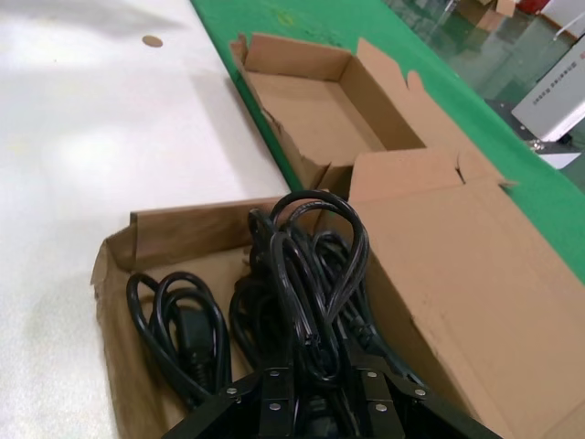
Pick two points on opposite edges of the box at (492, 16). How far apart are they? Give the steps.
Real size ~ 61.3 cm
Endpoints: (462, 16), (512, 16)
Size in pixels = 512 - 462 = 50 px
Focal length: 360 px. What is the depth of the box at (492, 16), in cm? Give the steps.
Distance from the camera = focal length * real size / size in pixels = 360 * 61.3 / 50 = 441.4 cm
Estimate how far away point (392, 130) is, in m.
0.507
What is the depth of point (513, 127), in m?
2.142
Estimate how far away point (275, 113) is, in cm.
46.8
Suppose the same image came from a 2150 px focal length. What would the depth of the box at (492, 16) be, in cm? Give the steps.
Distance from the camera = focal length * real size / size in pixels = 2150 * 61.3 / 50 = 2635.9 cm
